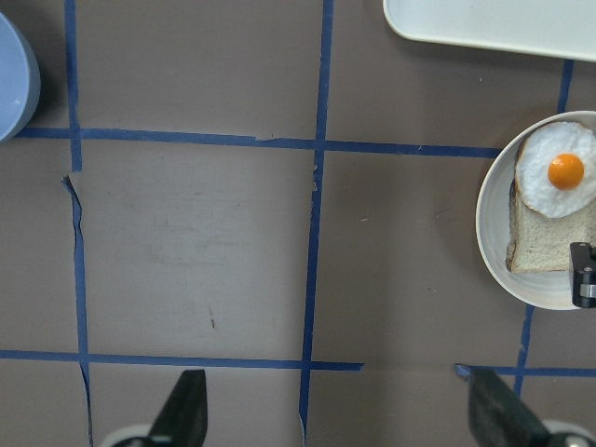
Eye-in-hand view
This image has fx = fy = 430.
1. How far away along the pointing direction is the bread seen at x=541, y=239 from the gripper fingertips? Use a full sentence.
In the gripper's forward direction, the gap from the tips to the bread seen at x=541, y=239 measures 28.1 cm.
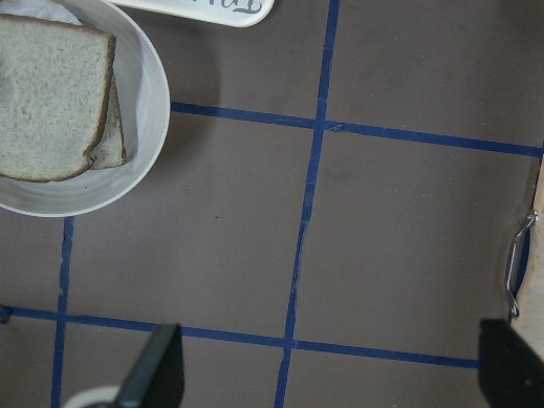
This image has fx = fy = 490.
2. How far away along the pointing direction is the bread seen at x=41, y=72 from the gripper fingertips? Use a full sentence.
In the gripper's forward direction, the gap from the tips to the bread seen at x=41, y=72 measures 25.3 cm.
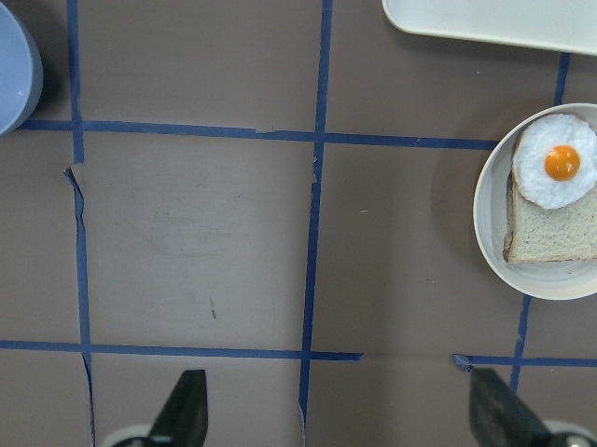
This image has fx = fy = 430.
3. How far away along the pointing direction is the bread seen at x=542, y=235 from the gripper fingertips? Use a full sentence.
In the gripper's forward direction, the gap from the tips to the bread seen at x=542, y=235 measures 28.7 cm.
